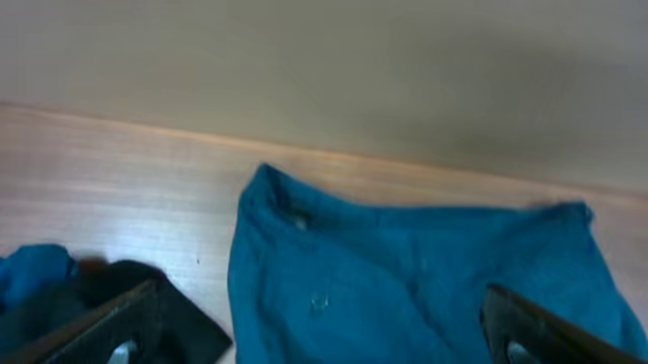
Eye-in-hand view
<question>Before grasping the royal-blue garment seen at column 358, row 279, does the gripper need to go left? Reply YES or NO.</question>
<answer>NO</answer>
<question>How far is it from the fingertips to the blue garment seen at column 38, row 266? Measure in cm. Just the number.</question>
<answer>32.0</answer>
<question>From the fingertips, how far forward (along the gripper axis) is the royal-blue garment seen at column 358, row 279? Measure in cm. Just the number.</question>
<answer>18.4</answer>
